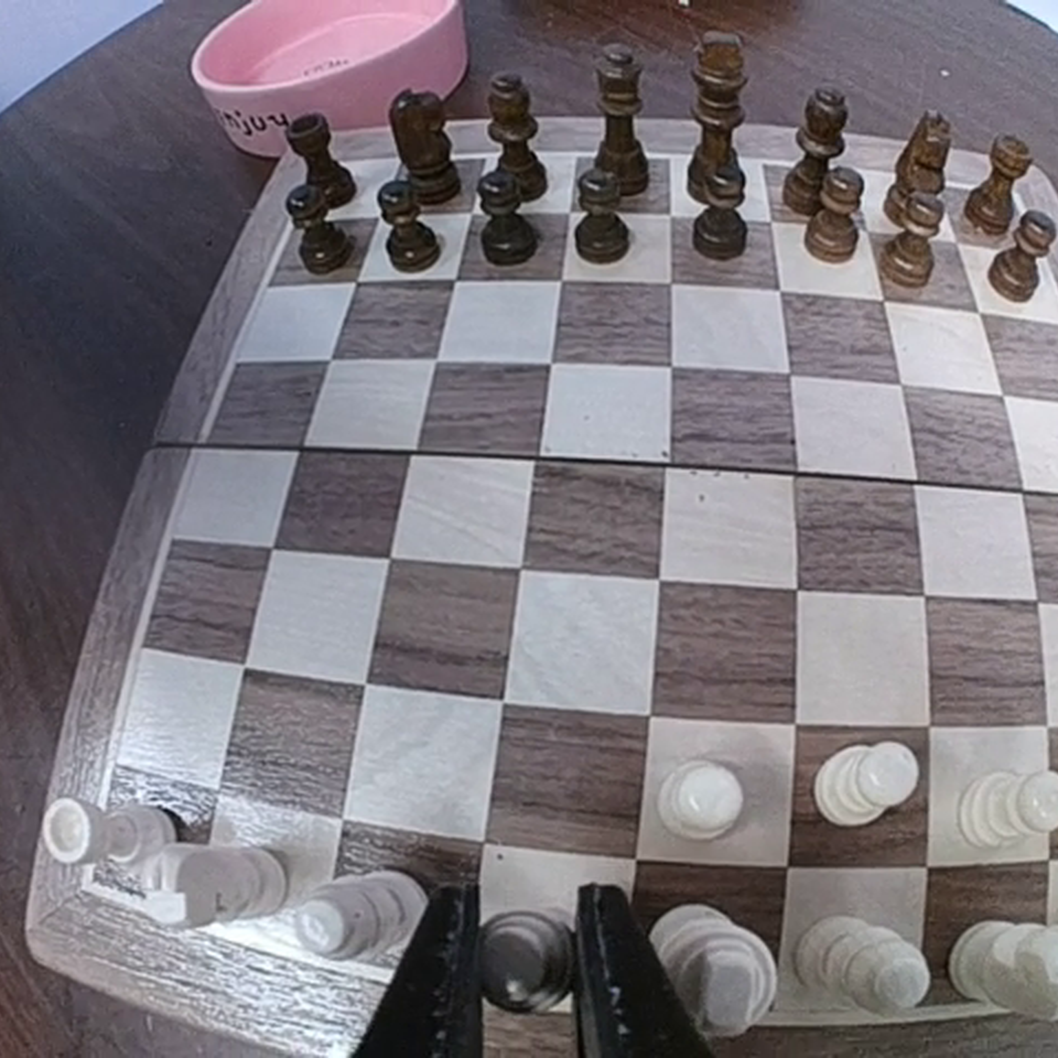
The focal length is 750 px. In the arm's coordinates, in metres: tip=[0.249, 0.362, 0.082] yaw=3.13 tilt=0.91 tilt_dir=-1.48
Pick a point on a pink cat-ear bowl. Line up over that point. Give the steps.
Pink cat-ear bowl: at (281, 60)
Spot straight below the gripper: (527, 923)
Offset right in the picture ≈ -0.126 m
Offset up in the picture ≈ 0.364 m
Picture right, in the arm's axes = (cos(yaw), sin(yaw)) = (cos(3.13), sin(3.13)) = (-1.000, 0.012)
Picture up, in the arm's axes = (-sin(yaw), cos(yaw)) = (-0.012, -1.000)
Move = offset right · picture right + offset up · picture up = -0.126 · (-1.000, 0.012) + 0.364 · (-0.012, -1.000) = (0.122, -0.366) m
New position = tip + move = (0.249, 0.362) + (0.122, -0.366) = (0.371, -0.004) m
Length of the move = √(0.122² + (-0.366)²) = 0.386 m
Lined up before moving (within 0.02 m)? 0.386 ≥ 0.02, so no
